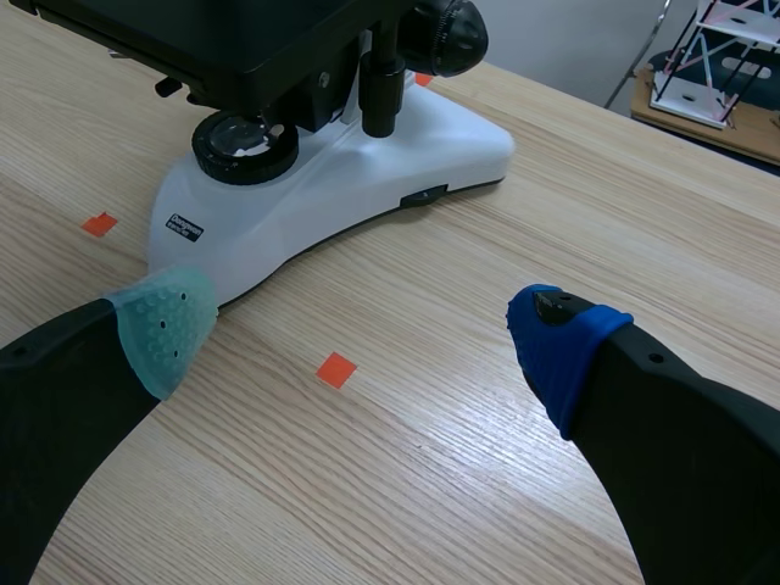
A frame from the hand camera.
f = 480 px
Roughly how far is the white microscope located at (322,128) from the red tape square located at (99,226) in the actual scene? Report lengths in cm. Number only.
18.5
